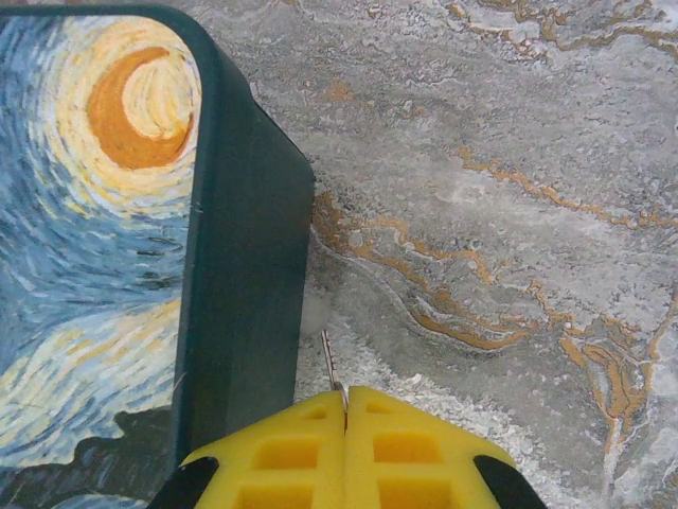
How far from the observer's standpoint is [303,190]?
0.405 feet

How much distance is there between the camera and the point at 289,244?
0.114 meters

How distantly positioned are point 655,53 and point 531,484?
134mm

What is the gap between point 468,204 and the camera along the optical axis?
0.130 metres

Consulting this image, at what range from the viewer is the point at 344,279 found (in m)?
0.136

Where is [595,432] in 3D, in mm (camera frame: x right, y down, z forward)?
(76, 52, 121)

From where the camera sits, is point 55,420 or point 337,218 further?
point 337,218

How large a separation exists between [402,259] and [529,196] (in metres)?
0.043

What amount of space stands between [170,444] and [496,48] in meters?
0.139

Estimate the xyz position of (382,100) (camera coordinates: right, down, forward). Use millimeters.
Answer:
(14, -51, 136)

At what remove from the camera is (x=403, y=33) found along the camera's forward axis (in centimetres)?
13.5

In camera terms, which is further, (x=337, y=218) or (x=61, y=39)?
(x=337, y=218)

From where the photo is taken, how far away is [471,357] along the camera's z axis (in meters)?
0.128

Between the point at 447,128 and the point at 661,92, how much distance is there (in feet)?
0.205

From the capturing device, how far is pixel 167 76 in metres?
0.071

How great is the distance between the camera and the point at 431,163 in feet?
0.434

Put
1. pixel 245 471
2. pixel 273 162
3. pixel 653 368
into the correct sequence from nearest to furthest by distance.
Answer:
1. pixel 245 471
2. pixel 273 162
3. pixel 653 368

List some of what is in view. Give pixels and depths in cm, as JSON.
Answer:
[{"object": "key", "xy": [329, 366], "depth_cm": 13.4}]
